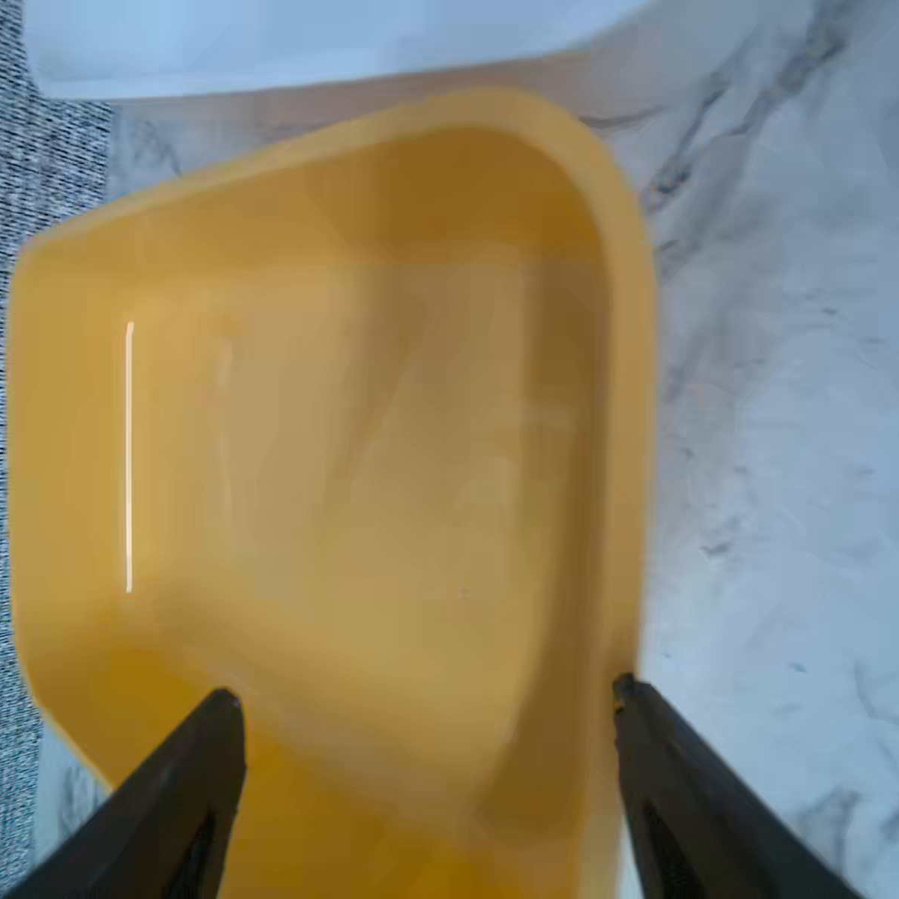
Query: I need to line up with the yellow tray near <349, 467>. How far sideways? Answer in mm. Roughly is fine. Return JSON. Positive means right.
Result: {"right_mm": -35}
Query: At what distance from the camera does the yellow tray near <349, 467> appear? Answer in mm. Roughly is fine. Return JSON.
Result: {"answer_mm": 216}
